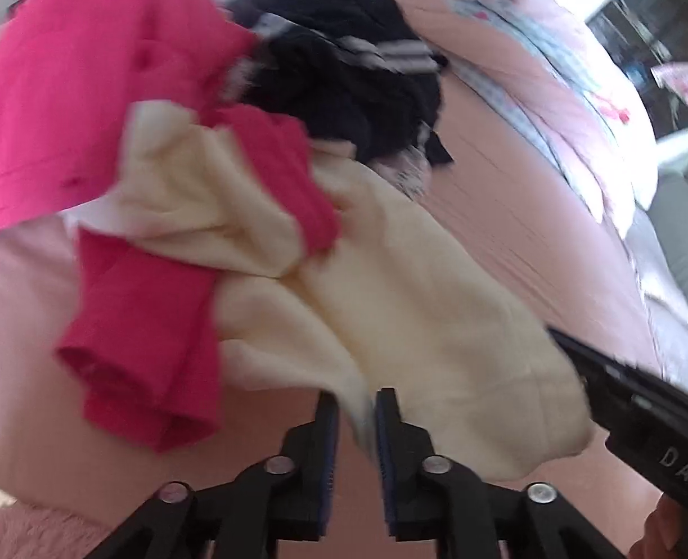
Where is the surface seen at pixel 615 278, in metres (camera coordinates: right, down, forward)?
(0.620, -0.016, 0.620)

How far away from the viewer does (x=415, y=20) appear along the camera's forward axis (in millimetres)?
570

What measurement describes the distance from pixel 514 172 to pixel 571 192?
320mm

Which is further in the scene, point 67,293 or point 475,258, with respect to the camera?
point 475,258

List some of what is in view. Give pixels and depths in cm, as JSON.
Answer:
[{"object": "cream garment", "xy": [417, 317], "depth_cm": 14.6}]

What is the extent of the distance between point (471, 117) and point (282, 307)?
61.6 centimetres

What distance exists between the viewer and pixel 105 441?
137 mm

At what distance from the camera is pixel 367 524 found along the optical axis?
17.5 centimetres

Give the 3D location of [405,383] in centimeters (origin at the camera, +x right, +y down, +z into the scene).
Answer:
(2.4, 4.1, 13.1)

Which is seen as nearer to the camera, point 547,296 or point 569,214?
point 547,296

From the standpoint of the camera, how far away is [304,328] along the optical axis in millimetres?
132

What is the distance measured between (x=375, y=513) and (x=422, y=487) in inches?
5.88

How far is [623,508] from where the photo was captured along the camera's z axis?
0.949ft

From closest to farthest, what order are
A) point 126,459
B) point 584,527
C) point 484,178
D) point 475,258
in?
point 584,527 < point 126,459 < point 475,258 < point 484,178

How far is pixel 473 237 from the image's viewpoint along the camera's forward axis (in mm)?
367

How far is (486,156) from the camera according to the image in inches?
20.23

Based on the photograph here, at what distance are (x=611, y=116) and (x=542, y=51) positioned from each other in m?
0.243

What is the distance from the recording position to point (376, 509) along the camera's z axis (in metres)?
0.182
